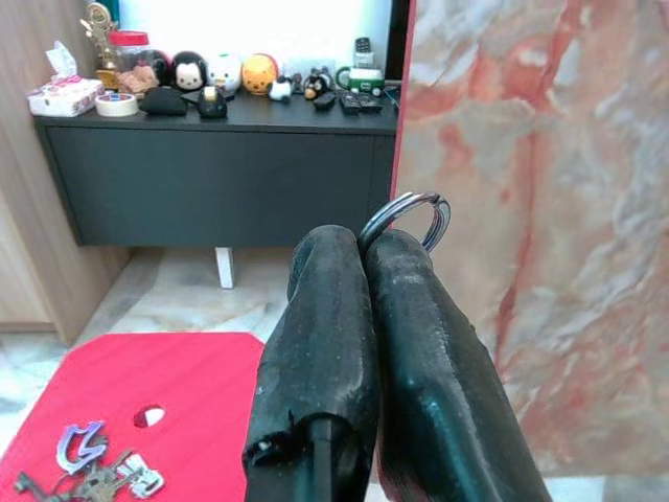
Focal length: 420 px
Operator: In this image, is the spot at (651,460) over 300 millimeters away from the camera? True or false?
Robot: true
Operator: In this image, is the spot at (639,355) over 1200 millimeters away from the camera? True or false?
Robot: false
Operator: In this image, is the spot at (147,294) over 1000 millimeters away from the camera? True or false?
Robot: true
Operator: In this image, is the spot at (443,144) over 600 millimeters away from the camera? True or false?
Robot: false
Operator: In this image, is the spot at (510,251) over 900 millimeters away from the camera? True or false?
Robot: false
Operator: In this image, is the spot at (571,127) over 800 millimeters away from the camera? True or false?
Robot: false
